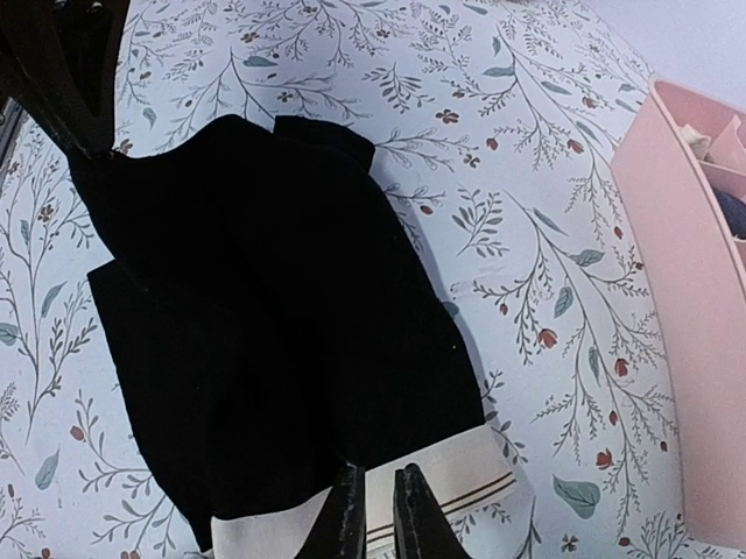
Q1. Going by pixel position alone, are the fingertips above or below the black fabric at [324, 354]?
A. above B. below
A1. B

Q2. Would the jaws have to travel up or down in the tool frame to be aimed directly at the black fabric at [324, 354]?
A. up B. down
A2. B

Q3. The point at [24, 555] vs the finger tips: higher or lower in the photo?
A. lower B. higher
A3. A

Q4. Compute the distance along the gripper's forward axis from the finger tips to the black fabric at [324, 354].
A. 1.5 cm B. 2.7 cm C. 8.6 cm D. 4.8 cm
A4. C

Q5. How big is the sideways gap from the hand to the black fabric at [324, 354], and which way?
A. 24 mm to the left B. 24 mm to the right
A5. A

